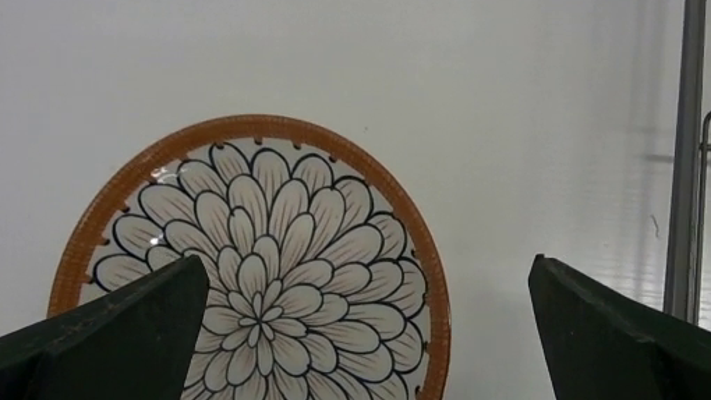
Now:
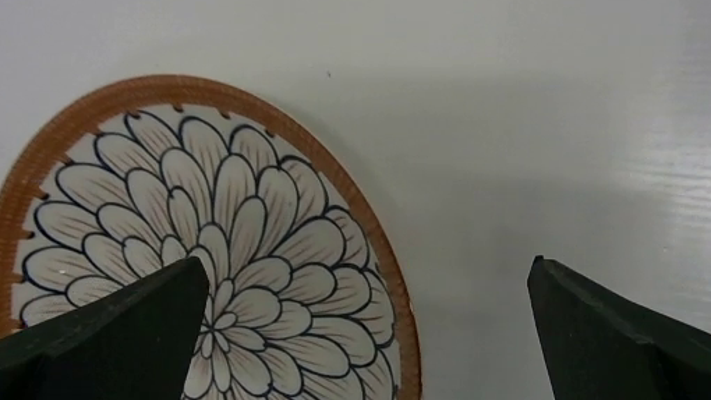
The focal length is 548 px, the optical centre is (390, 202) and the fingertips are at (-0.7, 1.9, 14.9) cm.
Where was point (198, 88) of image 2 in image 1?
[281, 124]
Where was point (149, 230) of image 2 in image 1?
[208, 242]
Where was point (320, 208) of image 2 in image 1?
[364, 217]
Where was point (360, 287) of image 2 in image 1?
[393, 276]
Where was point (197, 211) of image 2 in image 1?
[254, 225]
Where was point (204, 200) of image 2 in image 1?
[261, 216]
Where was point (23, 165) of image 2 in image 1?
[117, 181]
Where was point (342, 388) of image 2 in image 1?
[372, 361]
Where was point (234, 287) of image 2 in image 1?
[283, 285]
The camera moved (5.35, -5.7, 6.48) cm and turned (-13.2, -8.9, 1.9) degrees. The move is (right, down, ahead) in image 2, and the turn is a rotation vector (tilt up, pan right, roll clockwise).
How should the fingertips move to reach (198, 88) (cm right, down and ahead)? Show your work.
Same point in image 1: (281, 124)
Lens distortion: small
Without the rotation = (281, 124) rotated by (13.2, 8.9, -1.9) degrees = (359, -6)
Parallax in x = 359 - 198 = 161 px
Pixels from centre = 359 - 390 = -31 px
Depth = (focal length * move right - pixels from centre * move ahead) / parallax = (548 * 5.35 - (-31) * 6.48) / 161 = (2931.8 - (-200.88)) / 161 = 3132.68 / 161 = 19.5 cm
Right of the camera = (x - centre x) * depth / focal length = (198 - 390) * 19.5 / 548 = -6.8 cm
Down from the camera = (y - centre y) * depth / focal length = (88 - 202) * 19.5 / 548 = -4.1 cm
Offset = (right, down, depth) - fingertips = (-6.8, -4.1, 19.5) - (-0.7, 1.9, 14.9) = (-6.1, -6.0, 4.6) cm
Between the fingers? no
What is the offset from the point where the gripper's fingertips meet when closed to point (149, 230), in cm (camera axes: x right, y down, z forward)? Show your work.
Same point in image 1: (208, 242)
Lens distortion: small
Without the rotation = (208, 242) rotated by (13.2, 8.9, -1.9) degrees = (297, 120)
Parallax in x = 297 - 149 = 148 px
Pixels from centre = 297 - 390 = -93 px
Depth = (focal length * move right - pixels from centre * move ahead) / parallax = (548 * 5.35 - (-93) * 6.48) / 148 = (2931.8 - (-602.64)) / 148 = 3534.44 / 148 = 23.9 cm
Right of the camera = (x - centre x) * depth / focal length = (149 - 390) * 23.9 / 548 = -10.5 cm
Down from the camera = (y - centre y) * depth / focal length = (230 - 202) * 23.9 / 548 = 1.2 cm
Offset = (right, down, depth) - fingertips = (-10.5, 1.2, 23.9) - (-0.7, 1.9, 14.9) = (-9.8, -0.7, 9.0) cm
Between the fingers? no
